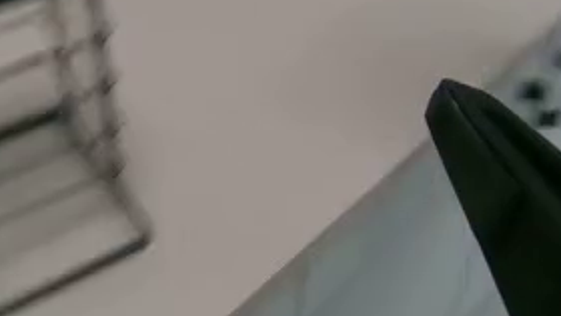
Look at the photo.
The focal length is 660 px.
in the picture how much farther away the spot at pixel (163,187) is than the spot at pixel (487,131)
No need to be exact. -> by 0.29 metres
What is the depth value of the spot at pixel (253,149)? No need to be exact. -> Close to 0.44 metres.
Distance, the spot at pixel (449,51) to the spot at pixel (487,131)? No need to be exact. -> That's roughly 0.44 metres.
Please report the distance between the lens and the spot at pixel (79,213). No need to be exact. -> 0.39 metres.
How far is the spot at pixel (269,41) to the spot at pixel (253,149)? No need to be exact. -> Looks like 0.13 metres.
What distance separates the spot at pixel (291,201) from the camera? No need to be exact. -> The camera is 0.41 metres from the spot at pixel (291,201).
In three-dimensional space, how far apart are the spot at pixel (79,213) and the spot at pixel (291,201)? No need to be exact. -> I get 0.13 metres.
